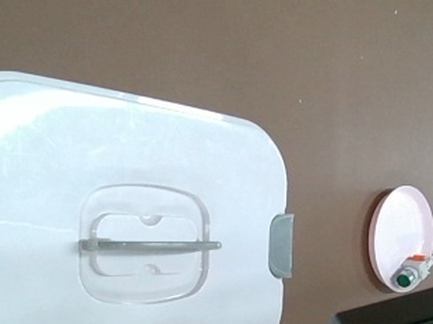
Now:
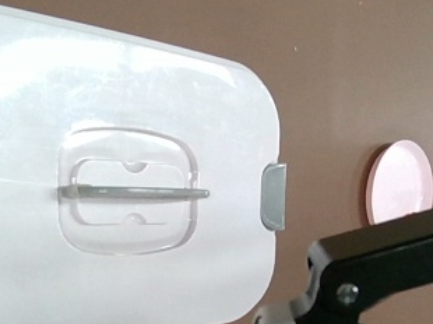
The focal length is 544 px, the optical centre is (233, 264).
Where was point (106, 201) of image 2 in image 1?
[124, 253]
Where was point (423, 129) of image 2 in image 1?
[424, 174]
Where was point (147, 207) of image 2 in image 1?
[161, 258]
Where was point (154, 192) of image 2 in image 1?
[168, 243]
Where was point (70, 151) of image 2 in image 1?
[91, 207]
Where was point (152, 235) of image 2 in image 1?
[166, 284]
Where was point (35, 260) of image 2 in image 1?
[56, 310]
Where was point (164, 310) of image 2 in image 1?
out of view
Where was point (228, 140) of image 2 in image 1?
[238, 193]
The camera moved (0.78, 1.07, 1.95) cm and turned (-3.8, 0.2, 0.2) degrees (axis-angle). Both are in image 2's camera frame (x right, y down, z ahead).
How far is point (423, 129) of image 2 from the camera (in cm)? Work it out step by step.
Match in image 1: (424, 174)
Lens distortion: small
With the camera's turn undone = (424, 174) rotated by (3.8, -0.2, -0.2) degrees = (424, 136)
Disparity in y = 136 - 129 = 7 px, too small to triangulate
Estimated depth ≈ 96.4 cm
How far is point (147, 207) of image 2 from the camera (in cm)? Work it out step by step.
Match in image 1: (161, 258)
Lens distortion: small
With the camera's turn undone = (161, 258) rotated by (3.8, -0.2, -0.2) degrees = (159, 222)
Disparity in y = 222 - 207 = 15 px
Pixels from centre = 222 - 264 = -42 px
Depth = (focal length * move down - pixels from centre * move ahead) / disparity = (544 * 1.07 - (-42) * 1.95) / 15 = (582.08 - (-81.9)) / 15 = 663.98 / 15 = 44.3 cm
